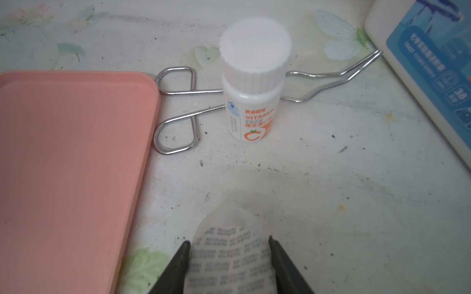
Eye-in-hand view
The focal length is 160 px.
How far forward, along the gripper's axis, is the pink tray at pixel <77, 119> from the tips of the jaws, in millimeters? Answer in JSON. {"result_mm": 116}
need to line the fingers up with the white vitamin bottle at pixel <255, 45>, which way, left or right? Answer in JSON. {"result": "right"}
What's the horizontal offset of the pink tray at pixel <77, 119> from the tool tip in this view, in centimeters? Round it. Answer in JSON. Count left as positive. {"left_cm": 17}
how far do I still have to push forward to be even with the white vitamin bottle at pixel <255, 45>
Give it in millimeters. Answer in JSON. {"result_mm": 49}
